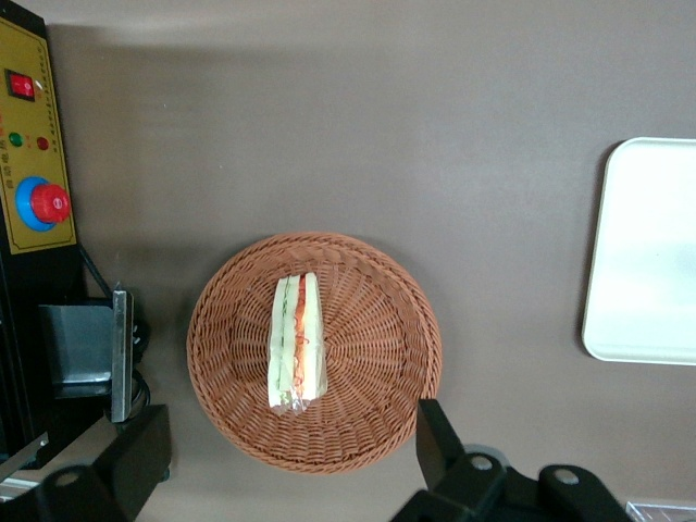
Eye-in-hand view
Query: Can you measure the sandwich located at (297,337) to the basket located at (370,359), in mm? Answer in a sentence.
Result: The distance separating the sandwich located at (297,337) and the basket located at (370,359) is roughly 121 mm.
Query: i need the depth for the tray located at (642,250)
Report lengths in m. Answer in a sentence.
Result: The range from the camera to the tray located at (642,250) is 0.497 m.
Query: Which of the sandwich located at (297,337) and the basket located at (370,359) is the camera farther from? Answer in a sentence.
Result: Looking at the sandwich located at (297,337) and the basket located at (370,359), the one further back is the basket.
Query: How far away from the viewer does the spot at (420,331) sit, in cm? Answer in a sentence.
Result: The camera sees the spot at (420,331) at a depth of 48.2 cm.
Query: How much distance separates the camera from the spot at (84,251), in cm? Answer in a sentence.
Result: Looking through the camera, the spot at (84,251) is about 52.0 cm away.
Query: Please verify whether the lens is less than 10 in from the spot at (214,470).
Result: no
